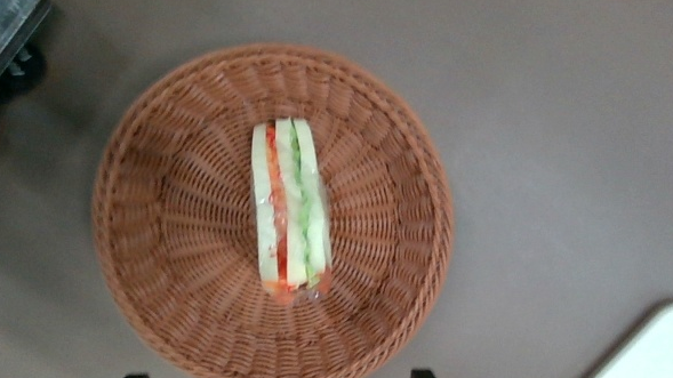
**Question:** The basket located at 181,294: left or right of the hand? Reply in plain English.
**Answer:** Left for the basket located at 181,294.

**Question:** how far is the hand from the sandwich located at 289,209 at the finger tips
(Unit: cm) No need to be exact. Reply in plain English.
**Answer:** Around 16 centimeters, I'd say.

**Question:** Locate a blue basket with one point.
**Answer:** This image doesn't seem to have a blue basket in it.

